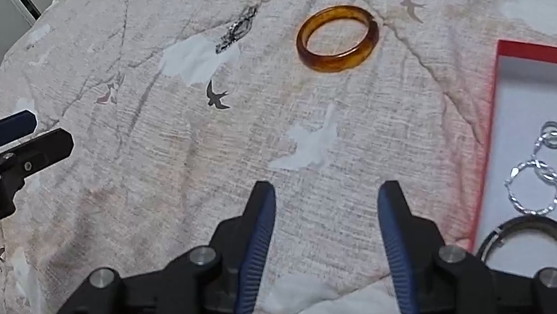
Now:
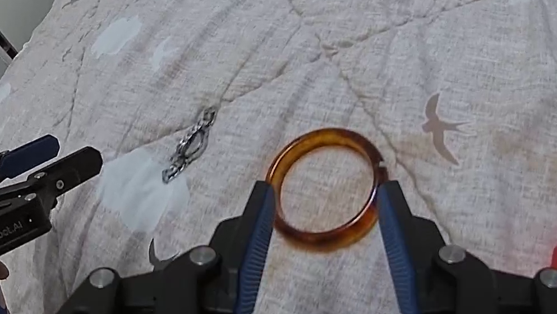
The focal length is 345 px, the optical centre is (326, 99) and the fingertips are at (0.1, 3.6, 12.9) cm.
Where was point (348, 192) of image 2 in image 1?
[352, 39]
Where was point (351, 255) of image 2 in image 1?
[355, 70]
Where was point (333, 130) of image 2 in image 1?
[343, 7]
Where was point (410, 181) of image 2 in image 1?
[392, 32]
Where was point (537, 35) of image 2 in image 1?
out of view
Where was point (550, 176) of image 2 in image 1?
[486, 32]
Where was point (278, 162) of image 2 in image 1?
[306, 25]
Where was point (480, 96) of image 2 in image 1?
out of view
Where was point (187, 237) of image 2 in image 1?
[237, 78]
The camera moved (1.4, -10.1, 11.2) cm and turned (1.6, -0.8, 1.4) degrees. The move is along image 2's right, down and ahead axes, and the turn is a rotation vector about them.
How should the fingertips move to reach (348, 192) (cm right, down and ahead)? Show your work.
In image 1: (352, 39)
Lens distortion: small
Without the rotation = (352, 39) rotated by (-1.6, 0.8, -1.4) degrees = (355, 48)
Parallax in y = 48 − 192 = -144 px
Pixels from centre = 48 − 99 = -51 px
Depth = (focal length × move down − pixels from centre × move ahead) / parallax = (345 × (-10.1) − (-51) × 11.2) / (-144) = (-3484.5 − (-571.2)) / (-144) = -2913.3 / (-144) = 20.2 cm
Right of the camera ≈ 1.3 cm
Down from the camera ≈ 5.6 cm
Offset = (right, down, depth) − fingertips = (1.3, 5.6, 20.2) − (0.1, 3.6, 12.9) = (1.2, 2.0, 7.3) cm
Between the fingers? no
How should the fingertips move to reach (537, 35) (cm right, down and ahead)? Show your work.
In image 1: out of view, so can't triangulate
Depth ≈ 23.1 cm
Right of the camera ≈ 16.6 cm
Down from the camera ≈ -5.0 cm
Offset = (right, down, depth) − fingertips = (16.6, -5.0, 23.1) − (0.1, 3.6, 12.9) = (16.5, -8.6, 10.2) cm
Between the fingers? no
